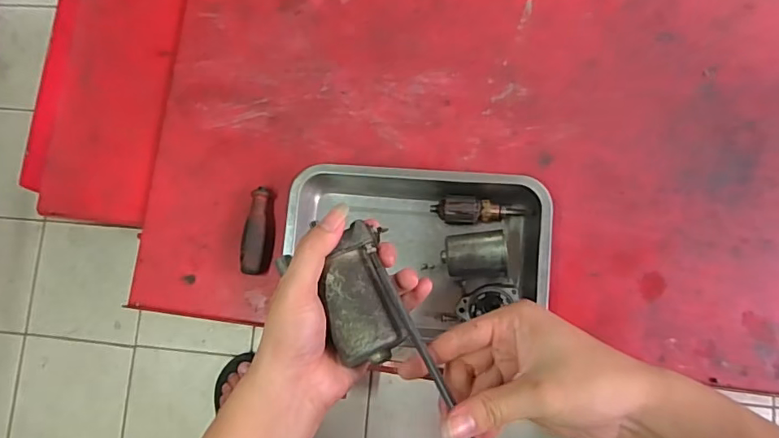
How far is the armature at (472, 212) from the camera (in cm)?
64.6
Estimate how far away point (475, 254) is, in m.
0.599
